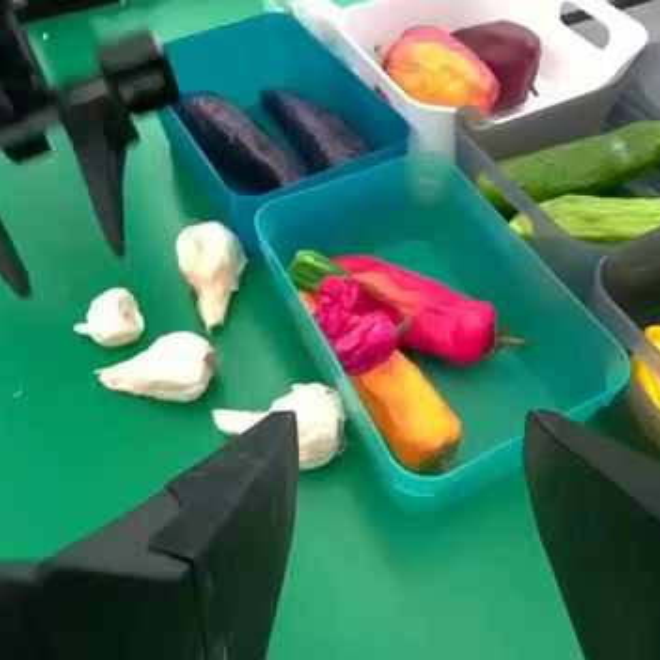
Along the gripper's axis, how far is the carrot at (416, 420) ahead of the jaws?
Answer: Approx. 17.3 cm.
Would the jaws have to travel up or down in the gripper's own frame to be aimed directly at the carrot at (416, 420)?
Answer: For pointing at the carrot at (416, 420), the required vertical shift in the tool frame is down.
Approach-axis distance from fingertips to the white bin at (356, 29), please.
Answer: The white bin at (356, 29): 40.6 cm.
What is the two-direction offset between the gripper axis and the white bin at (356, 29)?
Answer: It's 1.2 cm left and 11.2 cm up in the gripper's frame.
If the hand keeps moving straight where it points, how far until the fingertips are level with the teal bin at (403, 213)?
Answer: The teal bin at (403, 213) is 30.6 cm ahead.
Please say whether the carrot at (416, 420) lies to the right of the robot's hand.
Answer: Yes
